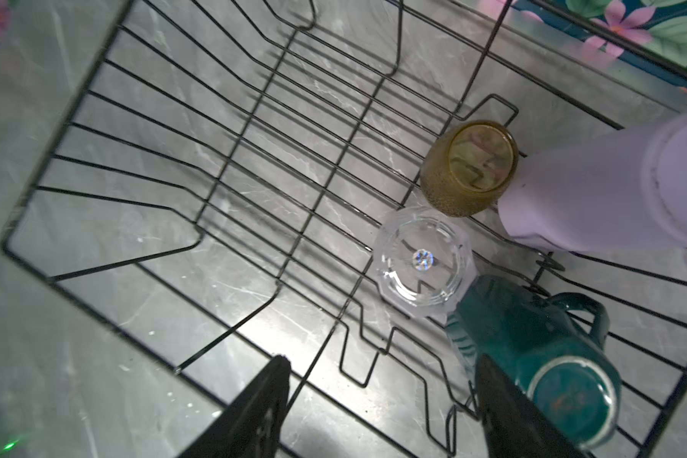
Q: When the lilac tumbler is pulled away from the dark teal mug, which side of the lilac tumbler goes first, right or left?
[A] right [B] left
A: [A] right
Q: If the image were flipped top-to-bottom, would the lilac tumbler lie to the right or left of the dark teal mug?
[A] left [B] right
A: [B] right
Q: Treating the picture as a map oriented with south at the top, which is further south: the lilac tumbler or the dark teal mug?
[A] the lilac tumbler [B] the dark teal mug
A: [A] the lilac tumbler
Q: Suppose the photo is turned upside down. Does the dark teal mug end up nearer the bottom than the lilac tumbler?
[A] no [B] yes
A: [A] no
